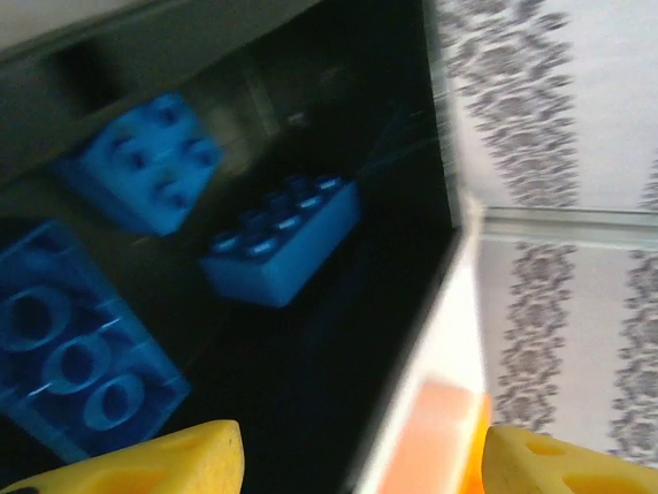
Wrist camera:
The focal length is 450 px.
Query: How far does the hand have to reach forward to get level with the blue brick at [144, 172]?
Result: 4.7 centimetres from the fingertips.
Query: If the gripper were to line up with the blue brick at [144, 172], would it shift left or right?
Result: Left for the blue brick at [144, 172].
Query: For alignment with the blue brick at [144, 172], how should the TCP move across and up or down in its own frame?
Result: Move the gripper 5.7 centimetres left and 4.6 centimetres up.
